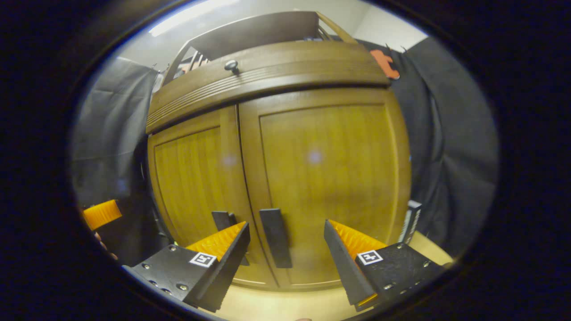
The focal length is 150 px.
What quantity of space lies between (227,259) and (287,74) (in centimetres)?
28.0

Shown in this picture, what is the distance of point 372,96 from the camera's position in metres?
0.19

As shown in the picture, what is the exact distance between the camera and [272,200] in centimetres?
22.8

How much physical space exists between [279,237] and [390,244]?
0.26m

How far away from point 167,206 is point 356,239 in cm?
40.3

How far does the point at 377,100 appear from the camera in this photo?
0.19 meters

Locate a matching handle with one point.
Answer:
(223, 219)

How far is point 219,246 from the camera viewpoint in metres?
0.09

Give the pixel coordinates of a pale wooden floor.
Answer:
[277, 303]

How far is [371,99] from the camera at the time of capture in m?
0.19

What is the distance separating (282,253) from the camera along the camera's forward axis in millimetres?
230

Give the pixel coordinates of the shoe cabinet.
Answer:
[285,147]

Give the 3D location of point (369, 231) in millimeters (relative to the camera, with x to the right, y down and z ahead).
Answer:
(164, 151, 219)

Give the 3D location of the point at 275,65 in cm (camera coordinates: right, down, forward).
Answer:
(-1.9, -19.8, 19.8)

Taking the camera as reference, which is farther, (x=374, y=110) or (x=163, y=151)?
(x=163, y=151)

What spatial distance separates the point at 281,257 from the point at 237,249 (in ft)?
0.62

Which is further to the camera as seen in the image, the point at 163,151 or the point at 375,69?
the point at 163,151

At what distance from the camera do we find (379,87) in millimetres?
188

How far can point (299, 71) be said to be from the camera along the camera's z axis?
194 mm
